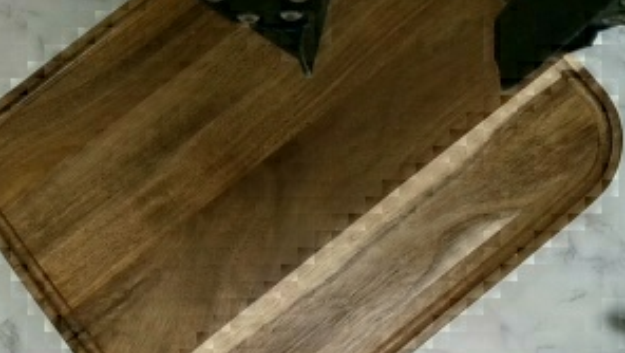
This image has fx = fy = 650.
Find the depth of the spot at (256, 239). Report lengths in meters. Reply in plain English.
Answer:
The spot at (256, 239) lies at roughly 0.444 metres from the camera.
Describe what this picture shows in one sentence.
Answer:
A wooden cutting board with a pale stripe lies at an angle on a white marbled surface, with black gripper fingers visible at the top edge.
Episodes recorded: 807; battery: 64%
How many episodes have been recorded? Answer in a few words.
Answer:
807 episodes
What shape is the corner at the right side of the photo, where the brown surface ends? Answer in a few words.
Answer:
Rounded
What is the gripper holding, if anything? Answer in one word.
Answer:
Nothing
